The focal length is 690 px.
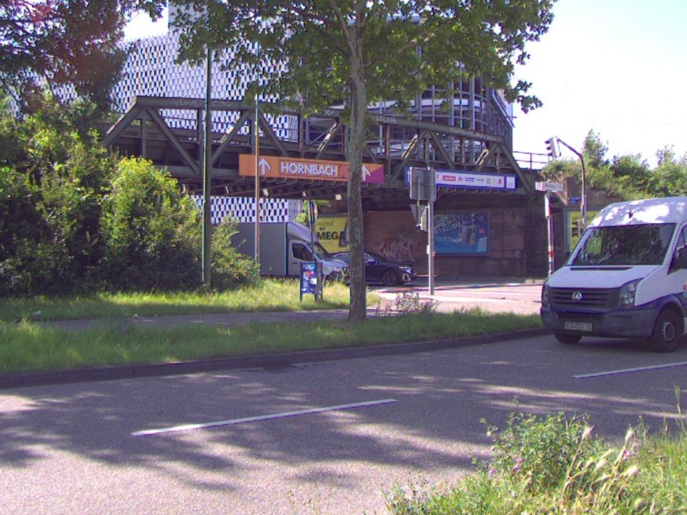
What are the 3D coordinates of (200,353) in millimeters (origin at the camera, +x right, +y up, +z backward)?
(-2040, -1313, -9728)

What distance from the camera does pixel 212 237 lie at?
25.2 meters

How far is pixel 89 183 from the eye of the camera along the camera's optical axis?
22.4 m

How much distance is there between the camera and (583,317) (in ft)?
43.1

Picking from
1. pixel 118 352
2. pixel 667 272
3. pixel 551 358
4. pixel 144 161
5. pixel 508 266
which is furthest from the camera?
pixel 508 266

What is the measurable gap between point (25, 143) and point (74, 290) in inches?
252

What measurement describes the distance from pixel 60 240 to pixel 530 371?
15.7 metres

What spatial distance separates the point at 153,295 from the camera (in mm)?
19361

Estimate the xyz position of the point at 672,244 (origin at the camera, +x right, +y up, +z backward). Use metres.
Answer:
(5.97, 0.26, -13.93)

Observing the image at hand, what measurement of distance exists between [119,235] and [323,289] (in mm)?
6624

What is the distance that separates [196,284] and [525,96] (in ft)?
35.7

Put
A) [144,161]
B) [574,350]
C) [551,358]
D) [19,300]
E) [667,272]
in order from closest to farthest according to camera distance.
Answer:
[551,358], [574,350], [667,272], [19,300], [144,161]

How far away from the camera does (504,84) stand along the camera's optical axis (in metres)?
16.7

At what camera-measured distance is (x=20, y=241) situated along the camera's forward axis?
1935cm

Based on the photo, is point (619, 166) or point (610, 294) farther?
point (619, 166)

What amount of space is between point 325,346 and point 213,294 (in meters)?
9.44

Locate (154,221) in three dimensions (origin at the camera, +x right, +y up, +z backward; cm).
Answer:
(-618, 112, -2201)

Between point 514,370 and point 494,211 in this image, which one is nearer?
point 514,370

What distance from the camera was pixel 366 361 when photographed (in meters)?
10.4

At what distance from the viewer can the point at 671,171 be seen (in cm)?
4739

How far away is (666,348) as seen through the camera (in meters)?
12.0

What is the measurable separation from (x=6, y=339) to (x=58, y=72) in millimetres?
10519
